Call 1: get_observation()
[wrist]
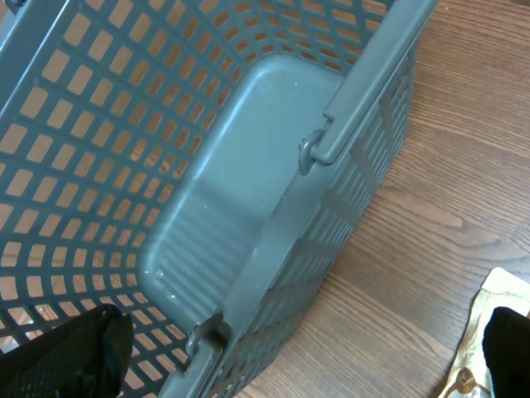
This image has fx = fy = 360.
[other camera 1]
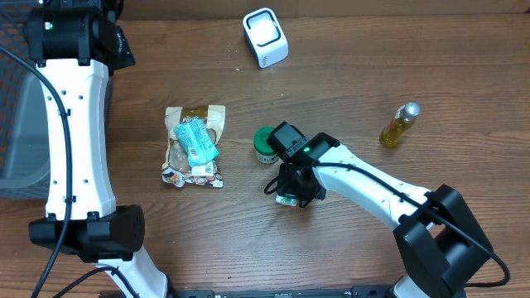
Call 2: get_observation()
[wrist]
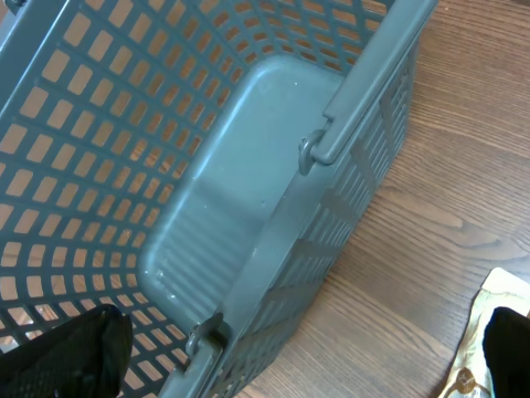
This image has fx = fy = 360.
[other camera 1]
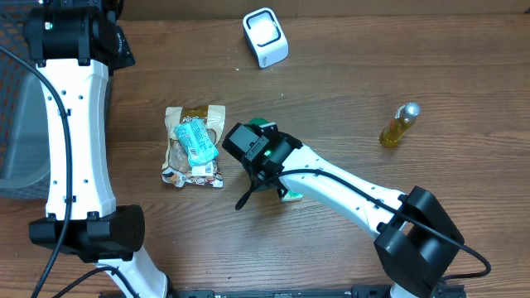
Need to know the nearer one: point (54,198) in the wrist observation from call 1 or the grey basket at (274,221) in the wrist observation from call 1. That would be the grey basket at (274,221) in the wrist observation from call 1.
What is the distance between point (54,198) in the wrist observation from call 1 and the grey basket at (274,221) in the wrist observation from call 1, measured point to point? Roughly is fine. Just about 30 cm.
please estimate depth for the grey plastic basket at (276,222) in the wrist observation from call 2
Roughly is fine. I'd estimate 16 cm.
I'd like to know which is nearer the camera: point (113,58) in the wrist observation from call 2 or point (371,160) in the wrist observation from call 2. Point (371,160) in the wrist observation from call 2 is closest.
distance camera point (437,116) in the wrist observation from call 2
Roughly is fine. Estimated at 40 cm.
